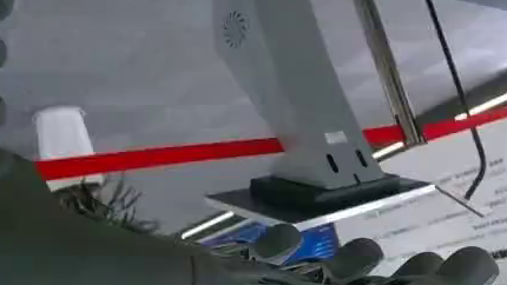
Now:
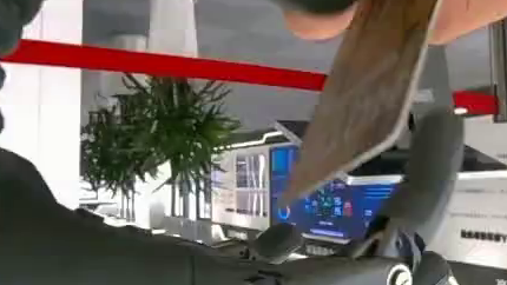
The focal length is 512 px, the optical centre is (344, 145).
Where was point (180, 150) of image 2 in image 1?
hidden
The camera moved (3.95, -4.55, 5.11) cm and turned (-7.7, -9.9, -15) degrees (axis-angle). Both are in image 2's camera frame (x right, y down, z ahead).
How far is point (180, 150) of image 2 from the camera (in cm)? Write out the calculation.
Same point in image 1: hidden, so can't triangulate
Depth: about 290.8 cm
